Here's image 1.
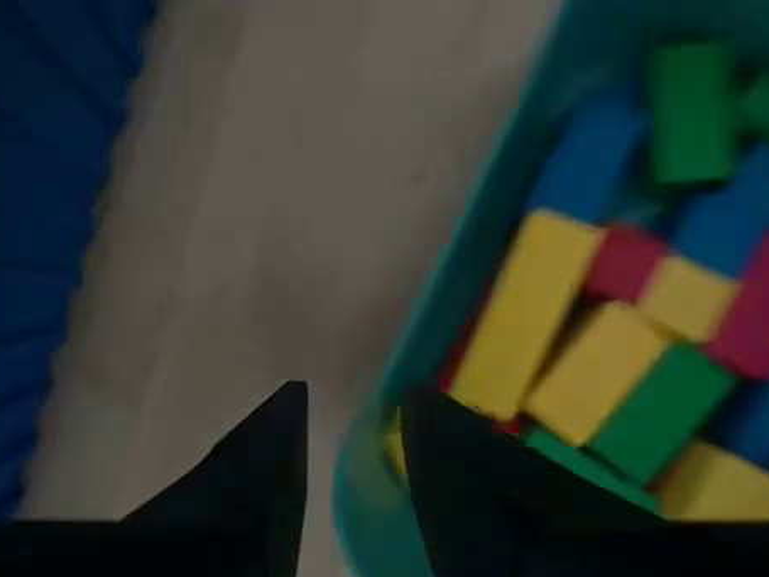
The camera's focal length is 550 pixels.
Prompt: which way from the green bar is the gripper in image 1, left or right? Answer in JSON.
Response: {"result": "left"}

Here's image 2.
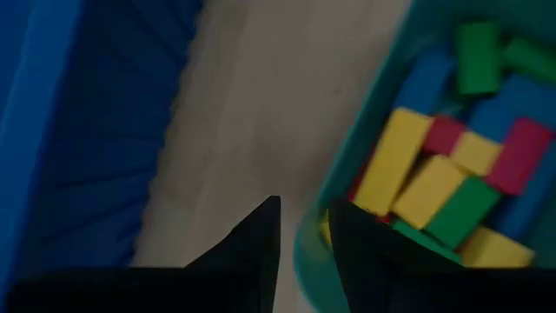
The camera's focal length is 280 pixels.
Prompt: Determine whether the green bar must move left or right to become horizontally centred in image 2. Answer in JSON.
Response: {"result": "left"}

